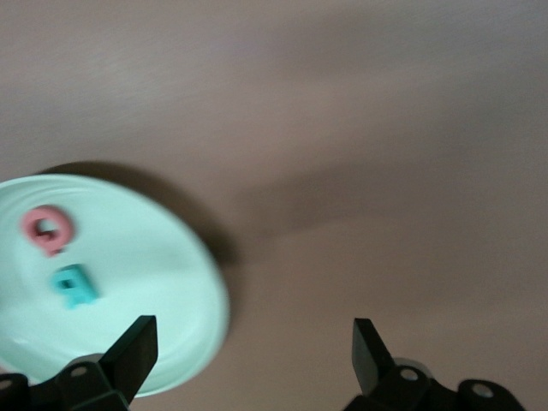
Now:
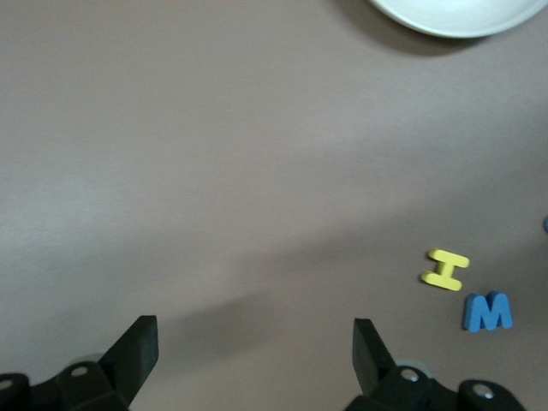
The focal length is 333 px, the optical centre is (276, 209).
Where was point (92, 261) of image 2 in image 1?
[490, 158]
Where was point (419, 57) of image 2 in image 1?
out of view
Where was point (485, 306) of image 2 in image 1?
out of view
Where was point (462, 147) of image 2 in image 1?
out of view
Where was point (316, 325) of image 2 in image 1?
out of view
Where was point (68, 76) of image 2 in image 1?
out of view
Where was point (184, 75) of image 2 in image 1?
out of view
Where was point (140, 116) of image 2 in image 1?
out of view
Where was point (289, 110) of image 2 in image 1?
out of view
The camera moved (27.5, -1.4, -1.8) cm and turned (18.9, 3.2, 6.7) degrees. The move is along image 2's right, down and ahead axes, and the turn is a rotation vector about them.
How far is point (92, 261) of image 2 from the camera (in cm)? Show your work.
Same point in image 1: (490, 158)
Lens distortion: small
Corrected for the turn = (490, 158) rotated by (-18.9, -3.2, -6.7) degrees = (462, 246)
Parallax in x = 462 - 92 = 370 px
Pixels from centre = 462 - 276 = 186 px
Depth = (focal length × move right - pixels from centre × move ahead) / parallax = (333 × 27.5 - 186 × (-1.8)) / 370 = (9157.5 - (-334.8)) / 370 = 9492.3 / 370 = 25.7 cm
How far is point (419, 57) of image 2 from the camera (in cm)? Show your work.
Same point in image 1: out of view, so can't triangulate
Depth by eye ≈ 26.9 cm
